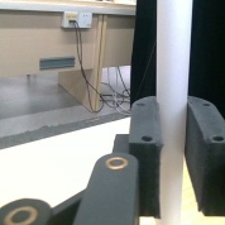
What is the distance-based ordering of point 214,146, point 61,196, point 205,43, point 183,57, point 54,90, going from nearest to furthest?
1. point 214,146
2. point 183,57
3. point 61,196
4. point 205,43
5. point 54,90

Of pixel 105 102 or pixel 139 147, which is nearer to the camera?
pixel 139 147

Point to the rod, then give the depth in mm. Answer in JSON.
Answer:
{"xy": [175, 80], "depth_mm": 107}

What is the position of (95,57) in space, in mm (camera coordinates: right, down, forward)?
(-102, -345, 1733)

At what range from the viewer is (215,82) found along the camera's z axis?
1455mm

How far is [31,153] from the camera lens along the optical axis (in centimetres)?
50.3

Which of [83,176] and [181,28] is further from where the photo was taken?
[83,176]

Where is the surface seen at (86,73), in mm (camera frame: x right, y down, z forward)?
(-157, -244, 1754)

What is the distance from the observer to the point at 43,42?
4.980 ft

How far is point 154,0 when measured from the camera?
1447 mm

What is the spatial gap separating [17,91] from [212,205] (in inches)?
83.26

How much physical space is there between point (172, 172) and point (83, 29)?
1583 millimetres

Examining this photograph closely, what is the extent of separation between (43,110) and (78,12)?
68.4 centimetres

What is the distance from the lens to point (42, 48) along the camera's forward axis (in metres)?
1.528

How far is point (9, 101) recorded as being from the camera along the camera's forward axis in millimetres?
1910

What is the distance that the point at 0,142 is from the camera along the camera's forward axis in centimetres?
150.5

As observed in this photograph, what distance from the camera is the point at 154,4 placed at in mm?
1456

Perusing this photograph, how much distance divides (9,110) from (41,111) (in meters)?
0.189
